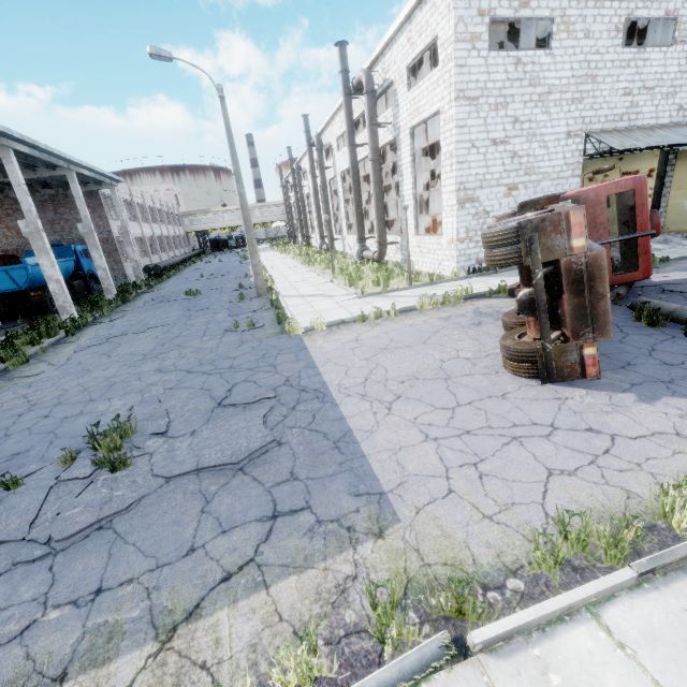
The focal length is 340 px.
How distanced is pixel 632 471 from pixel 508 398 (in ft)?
6.31

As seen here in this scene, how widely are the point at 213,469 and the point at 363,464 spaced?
215cm

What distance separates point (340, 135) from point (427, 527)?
30312 millimetres

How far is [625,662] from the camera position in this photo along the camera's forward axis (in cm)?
237

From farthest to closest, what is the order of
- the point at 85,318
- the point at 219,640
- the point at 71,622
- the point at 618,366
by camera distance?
1. the point at 85,318
2. the point at 618,366
3. the point at 71,622
4. the point at 219,640

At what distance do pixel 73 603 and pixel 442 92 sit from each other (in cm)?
1777

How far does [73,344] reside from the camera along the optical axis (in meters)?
12.8

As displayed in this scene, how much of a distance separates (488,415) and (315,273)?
1905 centimetres

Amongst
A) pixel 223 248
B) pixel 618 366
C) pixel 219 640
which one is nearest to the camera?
pixel 219 640

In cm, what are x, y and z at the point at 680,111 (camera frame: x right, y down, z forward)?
(1578, -1090, 1611)

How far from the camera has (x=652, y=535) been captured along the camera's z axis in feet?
10.5

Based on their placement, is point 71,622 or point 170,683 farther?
point 71,622

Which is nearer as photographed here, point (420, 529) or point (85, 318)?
point (420, 529)

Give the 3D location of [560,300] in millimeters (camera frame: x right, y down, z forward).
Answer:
(3515, -703, 5555)

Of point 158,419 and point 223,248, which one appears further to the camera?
point 223,248

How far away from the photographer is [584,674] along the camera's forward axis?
234 centimetres

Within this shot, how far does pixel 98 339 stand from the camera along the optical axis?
1280cm

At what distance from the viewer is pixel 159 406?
22.3ft

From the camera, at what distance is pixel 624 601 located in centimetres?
272

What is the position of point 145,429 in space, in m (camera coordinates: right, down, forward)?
(-3.53, 1.54, 6.12)

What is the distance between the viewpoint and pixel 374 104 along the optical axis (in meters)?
18.2

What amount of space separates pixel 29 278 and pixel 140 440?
762 inches

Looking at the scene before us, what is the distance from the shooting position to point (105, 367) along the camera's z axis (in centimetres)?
974
